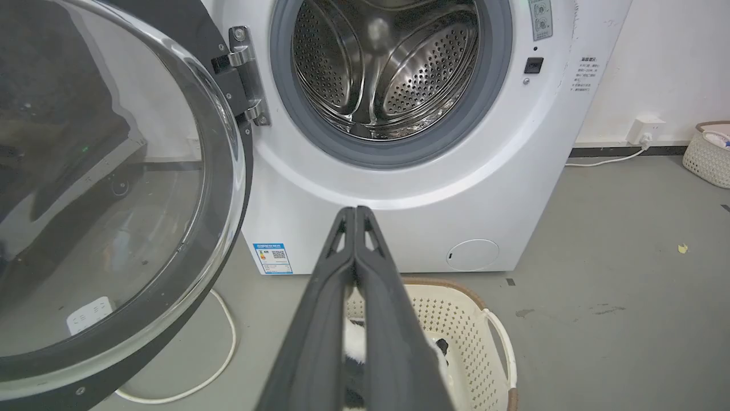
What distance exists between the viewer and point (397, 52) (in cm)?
67.7

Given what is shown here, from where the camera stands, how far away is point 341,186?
522 millimetres

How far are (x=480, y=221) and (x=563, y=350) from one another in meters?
0.306

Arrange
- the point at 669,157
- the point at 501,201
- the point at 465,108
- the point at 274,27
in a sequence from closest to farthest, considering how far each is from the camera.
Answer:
the point at 274,27
the point at 465,108
the point at 501,201
the point at 669,157

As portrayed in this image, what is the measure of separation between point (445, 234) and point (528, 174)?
190 mm

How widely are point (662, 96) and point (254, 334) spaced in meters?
1.475

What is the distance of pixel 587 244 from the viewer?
0.737 m

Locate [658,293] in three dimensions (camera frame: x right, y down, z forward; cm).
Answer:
(69.2, 22.1, 60.7)

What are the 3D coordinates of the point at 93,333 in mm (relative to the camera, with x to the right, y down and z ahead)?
(-240, 120, 236)

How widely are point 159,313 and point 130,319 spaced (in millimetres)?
29

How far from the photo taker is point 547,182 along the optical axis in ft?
1.587

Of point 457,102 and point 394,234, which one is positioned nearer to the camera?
point 457,102

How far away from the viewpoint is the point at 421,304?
0.518 metres

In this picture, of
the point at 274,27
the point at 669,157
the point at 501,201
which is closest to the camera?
the point at 274,27

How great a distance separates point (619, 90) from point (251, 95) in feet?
3.842

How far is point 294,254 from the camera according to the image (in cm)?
62.1

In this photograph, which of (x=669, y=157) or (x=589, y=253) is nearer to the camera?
(x=589, y=253)

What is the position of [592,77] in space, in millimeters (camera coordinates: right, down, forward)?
(321, -170, 372)

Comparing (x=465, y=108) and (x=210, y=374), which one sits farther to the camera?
(x=210, y=374)

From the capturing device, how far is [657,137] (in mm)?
991

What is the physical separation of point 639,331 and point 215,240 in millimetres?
816

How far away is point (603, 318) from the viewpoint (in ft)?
1.892

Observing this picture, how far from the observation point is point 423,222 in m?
0.551
